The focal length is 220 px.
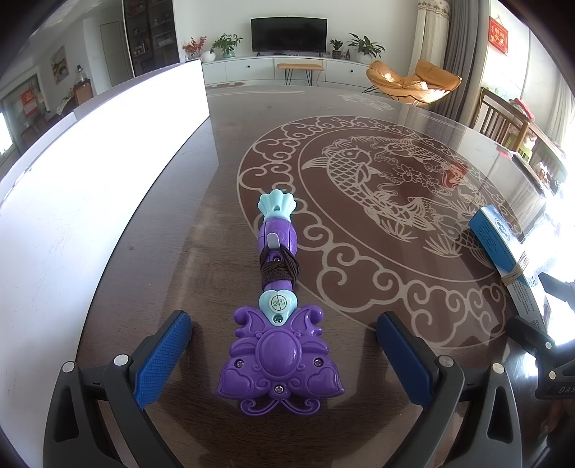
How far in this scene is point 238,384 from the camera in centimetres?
8.1

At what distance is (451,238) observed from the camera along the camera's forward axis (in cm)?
15.0

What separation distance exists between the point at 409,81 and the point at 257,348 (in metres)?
2.076

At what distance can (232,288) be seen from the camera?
130 mm

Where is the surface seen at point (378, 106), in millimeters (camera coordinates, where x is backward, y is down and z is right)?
(-342, -285, 193)

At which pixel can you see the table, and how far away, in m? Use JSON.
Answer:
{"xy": [377, 234], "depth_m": 0.152}

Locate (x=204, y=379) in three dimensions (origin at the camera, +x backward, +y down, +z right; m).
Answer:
(-0.099, 0.068, -0.041)

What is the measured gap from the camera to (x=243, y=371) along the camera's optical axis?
84 millimetres

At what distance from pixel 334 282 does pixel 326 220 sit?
0.051 meters

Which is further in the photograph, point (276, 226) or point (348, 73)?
point (348, 73)

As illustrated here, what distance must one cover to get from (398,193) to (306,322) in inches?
6.04

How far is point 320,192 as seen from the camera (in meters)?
0.178

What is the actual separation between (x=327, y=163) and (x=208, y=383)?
0.677ft

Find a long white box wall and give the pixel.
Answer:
(89, 173)

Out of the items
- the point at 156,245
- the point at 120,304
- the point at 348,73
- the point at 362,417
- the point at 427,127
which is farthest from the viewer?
the point at 348,73

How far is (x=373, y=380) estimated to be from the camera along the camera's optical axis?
0.096m

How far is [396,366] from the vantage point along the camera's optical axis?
82mm

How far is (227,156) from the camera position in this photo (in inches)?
8.47

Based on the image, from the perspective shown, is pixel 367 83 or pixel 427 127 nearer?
pixel 427 127
